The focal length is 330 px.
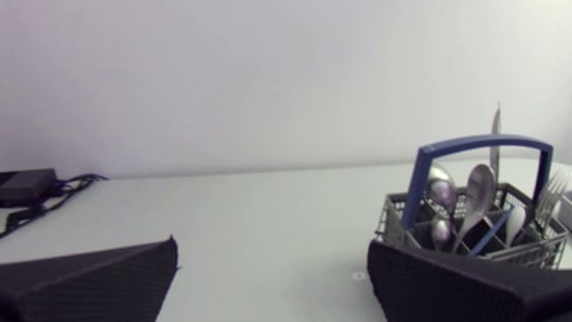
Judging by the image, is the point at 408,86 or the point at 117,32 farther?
the point at 408,86

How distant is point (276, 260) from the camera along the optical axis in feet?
1.549

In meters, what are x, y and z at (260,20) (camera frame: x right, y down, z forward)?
(-0.052, -0.302, 0.655)

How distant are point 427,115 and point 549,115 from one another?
0.511m

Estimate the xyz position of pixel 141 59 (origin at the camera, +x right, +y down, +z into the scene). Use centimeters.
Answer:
(-32.2, -22.9, 65.6)

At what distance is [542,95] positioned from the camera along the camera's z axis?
0.779m

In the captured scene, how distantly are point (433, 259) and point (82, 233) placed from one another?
24.98 inches

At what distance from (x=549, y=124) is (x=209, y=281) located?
1101 mm

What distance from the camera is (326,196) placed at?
65.6 cm

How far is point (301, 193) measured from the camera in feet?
2.198

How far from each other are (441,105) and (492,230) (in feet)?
1.713

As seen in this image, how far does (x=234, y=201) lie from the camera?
645 mm

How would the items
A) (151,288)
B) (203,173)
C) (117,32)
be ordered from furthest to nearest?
1. (203,173)
2. (117,32)
3. (151,288)

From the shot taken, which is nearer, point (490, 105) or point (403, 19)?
point (403, 19)

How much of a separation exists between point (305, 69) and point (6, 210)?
0.818 metres

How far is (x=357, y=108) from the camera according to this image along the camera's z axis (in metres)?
0.750

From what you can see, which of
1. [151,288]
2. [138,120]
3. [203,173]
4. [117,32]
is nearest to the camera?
[151,288]

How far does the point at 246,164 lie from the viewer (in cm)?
77.4

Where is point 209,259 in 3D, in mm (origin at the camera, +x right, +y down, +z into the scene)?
(-118, 152, 477)

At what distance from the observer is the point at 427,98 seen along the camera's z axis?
75.6 centimetres

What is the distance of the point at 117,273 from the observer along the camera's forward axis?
6.4cm

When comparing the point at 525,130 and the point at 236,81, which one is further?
the point at 525,130

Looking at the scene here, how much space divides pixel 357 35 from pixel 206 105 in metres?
0.377
